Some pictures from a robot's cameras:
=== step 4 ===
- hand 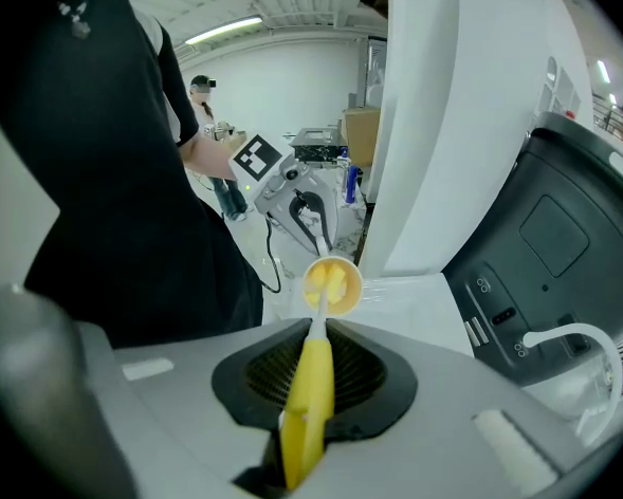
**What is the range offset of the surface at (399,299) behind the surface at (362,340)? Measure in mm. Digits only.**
336

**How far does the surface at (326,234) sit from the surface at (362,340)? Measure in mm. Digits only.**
161

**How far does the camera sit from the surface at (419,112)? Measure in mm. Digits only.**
204

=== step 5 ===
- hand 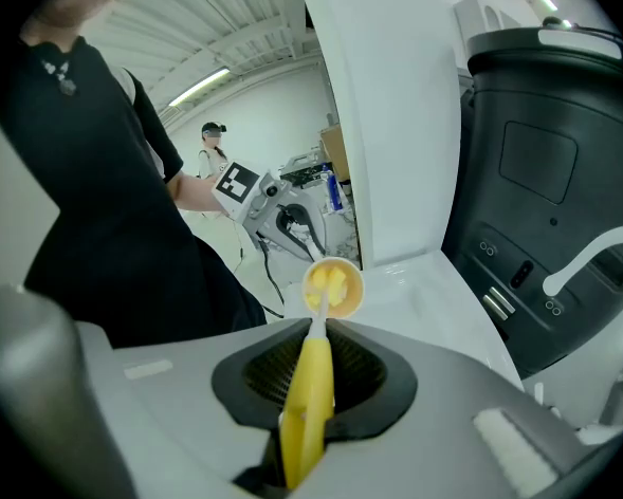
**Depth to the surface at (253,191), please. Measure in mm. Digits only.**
216

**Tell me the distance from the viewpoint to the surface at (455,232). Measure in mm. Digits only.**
406

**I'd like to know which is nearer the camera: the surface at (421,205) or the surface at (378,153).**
surface at (378,153)

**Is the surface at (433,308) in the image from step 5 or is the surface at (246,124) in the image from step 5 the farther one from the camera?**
surface at (246,124) in the image from step 5

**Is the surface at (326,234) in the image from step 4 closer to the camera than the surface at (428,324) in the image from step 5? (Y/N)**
Y.

